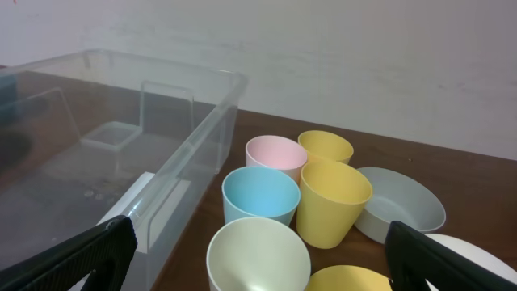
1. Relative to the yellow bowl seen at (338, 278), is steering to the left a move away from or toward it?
away from
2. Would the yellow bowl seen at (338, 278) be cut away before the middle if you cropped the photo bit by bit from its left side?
no
